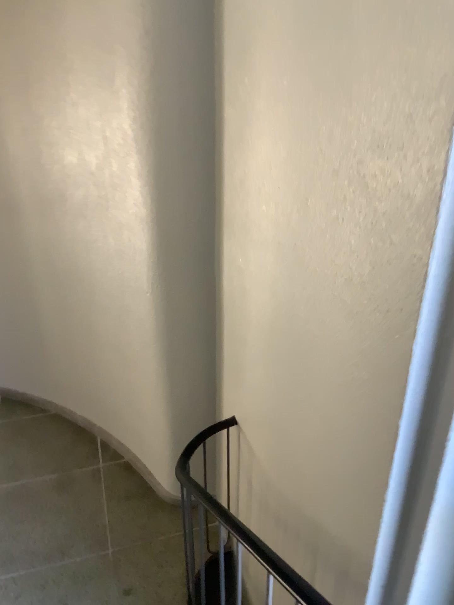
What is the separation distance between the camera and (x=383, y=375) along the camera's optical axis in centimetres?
114

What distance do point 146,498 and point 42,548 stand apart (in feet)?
2.08

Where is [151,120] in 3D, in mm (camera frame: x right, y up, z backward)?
(-322, 756, -2178)

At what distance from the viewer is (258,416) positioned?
210 cm

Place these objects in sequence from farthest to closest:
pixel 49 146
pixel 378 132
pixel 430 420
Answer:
pixel 49 146 → pixel 430 420 → pixel 378 132

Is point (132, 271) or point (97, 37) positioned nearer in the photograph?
point (97, 37)

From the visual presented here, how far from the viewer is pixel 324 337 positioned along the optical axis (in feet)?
4.67

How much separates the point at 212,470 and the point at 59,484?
3.67 ft

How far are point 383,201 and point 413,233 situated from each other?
123 mm

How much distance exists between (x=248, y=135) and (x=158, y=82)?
560mm

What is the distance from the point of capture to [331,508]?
1507mm

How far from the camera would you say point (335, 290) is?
132 centimetres

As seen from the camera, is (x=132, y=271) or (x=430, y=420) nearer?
(x=430, y=420)

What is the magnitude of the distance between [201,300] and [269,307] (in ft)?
2.57

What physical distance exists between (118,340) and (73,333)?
0.55 meters

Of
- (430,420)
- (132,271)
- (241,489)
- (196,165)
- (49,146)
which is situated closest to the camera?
(430,420)

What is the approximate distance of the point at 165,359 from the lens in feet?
8.81

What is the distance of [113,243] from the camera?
275 centimetres

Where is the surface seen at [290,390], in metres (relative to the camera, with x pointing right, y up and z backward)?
(0.22, -0.32, -1.71)

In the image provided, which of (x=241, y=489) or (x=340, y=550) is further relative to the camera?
(x=241, y=489)

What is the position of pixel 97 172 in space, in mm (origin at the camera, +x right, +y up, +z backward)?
(-678, 648, -2652)

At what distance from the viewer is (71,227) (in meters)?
3.04

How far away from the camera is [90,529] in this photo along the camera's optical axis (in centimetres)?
293
